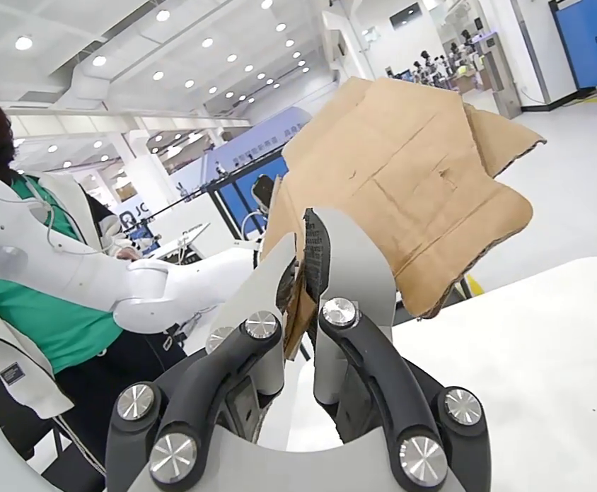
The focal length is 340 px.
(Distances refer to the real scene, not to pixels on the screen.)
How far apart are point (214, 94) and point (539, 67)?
5.057 meters

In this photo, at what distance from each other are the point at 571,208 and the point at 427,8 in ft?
16.452

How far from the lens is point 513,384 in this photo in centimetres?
43.5

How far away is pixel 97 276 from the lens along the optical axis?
0.522 meters

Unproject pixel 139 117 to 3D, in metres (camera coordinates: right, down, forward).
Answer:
(-2.754, -2.082, 5.591)

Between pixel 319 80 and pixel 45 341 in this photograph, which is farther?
pixel 319 80

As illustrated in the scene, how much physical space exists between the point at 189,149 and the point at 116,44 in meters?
1.794

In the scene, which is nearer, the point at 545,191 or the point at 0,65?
the point at 545,191

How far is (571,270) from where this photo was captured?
55.7 centimetres

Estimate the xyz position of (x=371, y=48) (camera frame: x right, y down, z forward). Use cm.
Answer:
(112.7, -333.6, 560.8)

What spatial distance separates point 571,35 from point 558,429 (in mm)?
4673

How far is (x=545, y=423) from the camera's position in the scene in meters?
0.371

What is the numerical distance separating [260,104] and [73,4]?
2.905 metres

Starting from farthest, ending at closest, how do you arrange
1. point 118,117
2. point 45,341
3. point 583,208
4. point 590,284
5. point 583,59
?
point 118,117, point 583,59, point 583,208, point 45,341, point 590,284

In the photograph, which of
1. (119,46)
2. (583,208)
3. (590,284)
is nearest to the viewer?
(590,284)

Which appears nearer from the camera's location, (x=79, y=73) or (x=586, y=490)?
(x=586, y=490)

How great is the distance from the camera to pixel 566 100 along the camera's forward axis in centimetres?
370.8

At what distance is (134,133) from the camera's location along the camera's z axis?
17.962ft

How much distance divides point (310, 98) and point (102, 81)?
3.051 m

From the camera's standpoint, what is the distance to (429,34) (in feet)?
17.610

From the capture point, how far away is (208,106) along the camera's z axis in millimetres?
6127

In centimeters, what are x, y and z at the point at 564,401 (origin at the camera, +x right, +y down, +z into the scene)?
(30.6, 18.5, 38.1)

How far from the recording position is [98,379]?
0.850m
